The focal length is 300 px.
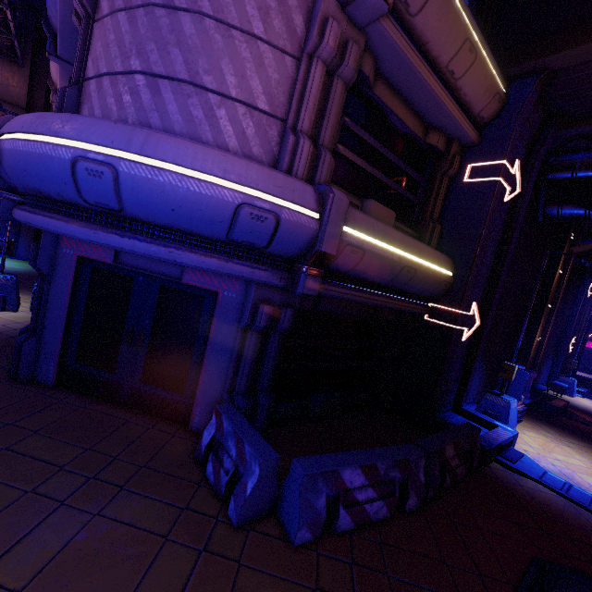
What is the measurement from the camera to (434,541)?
4.31m

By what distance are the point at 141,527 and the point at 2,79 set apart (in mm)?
22483

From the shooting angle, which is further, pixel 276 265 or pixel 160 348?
pixel 160 348

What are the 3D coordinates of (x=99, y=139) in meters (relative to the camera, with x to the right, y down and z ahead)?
(-2.49, -1.98, 3.74)

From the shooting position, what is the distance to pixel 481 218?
7.52m

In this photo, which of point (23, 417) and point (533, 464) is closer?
point (23, 417)

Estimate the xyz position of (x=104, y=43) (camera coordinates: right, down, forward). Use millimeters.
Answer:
(-3181, -4198, 4930)

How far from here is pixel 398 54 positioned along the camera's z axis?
552 centimetres

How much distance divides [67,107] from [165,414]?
228 inches

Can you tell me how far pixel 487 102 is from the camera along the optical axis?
7176 millimetres

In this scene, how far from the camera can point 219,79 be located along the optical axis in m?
4.58

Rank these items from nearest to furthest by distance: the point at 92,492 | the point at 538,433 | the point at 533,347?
1. the point at 92,492
2. the point at 538,433
3. the point at 533,347

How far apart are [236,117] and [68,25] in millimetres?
6284

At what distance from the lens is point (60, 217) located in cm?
431

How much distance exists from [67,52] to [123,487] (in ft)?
36.5

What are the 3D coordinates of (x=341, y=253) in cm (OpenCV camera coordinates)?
(79, -73, 514)

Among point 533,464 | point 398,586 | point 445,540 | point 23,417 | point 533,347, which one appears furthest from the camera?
point 533,347

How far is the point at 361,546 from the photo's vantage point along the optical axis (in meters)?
3.93

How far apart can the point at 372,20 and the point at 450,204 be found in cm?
486

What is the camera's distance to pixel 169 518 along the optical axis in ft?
12.0

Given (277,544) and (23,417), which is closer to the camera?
(277,544)

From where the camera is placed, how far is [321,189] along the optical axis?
4.65 m

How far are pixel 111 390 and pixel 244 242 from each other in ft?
13.3
